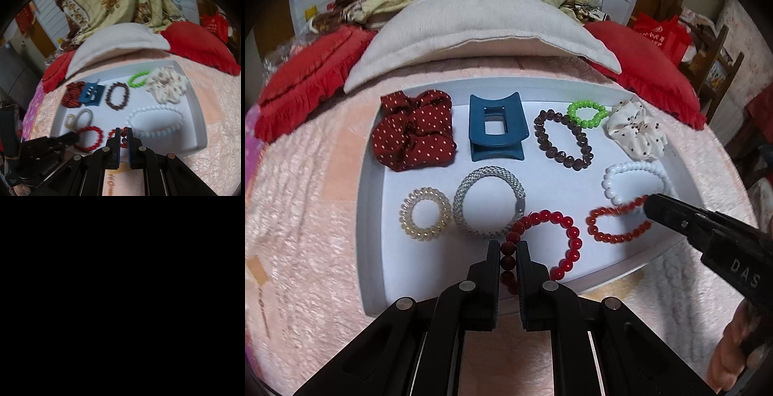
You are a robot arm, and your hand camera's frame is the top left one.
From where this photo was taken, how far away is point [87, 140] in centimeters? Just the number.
18.3
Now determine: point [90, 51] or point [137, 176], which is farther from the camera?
point [90, 51]
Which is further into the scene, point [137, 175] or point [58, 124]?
point [58, 124]
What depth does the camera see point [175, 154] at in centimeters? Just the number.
11.9
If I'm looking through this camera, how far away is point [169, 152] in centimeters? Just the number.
12.4
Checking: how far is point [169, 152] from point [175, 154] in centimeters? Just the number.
1.1
